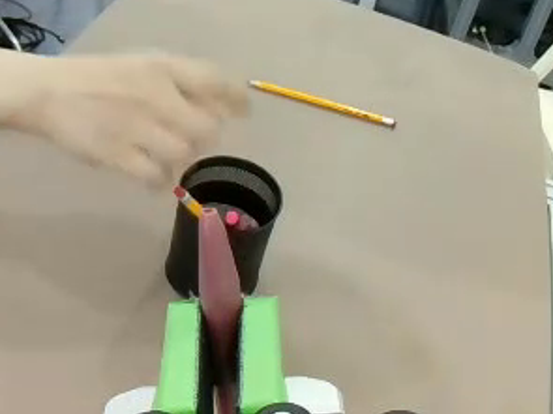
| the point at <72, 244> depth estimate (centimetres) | 58.4 |
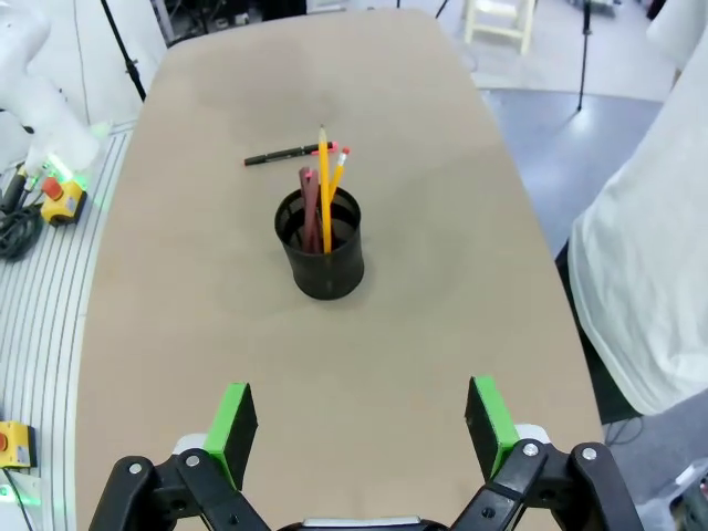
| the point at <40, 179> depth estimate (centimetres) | 69.4 |
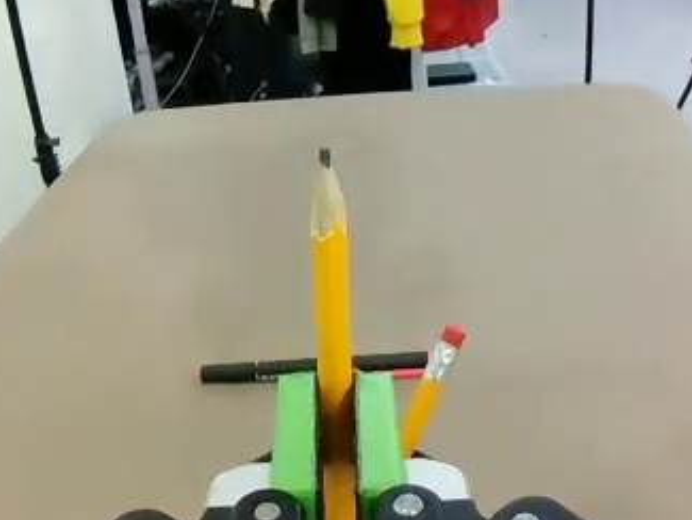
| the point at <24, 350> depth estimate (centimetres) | 47.2 |
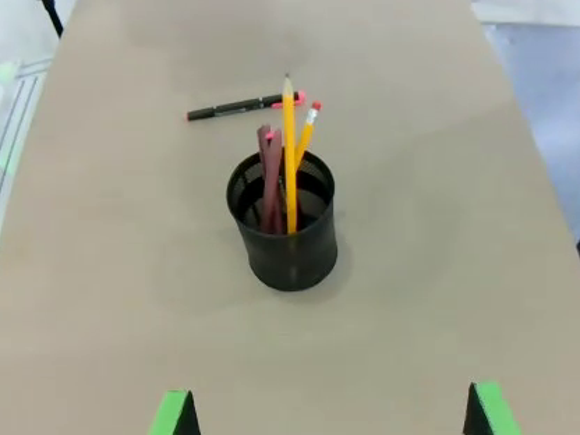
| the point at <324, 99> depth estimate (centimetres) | 56.2 |
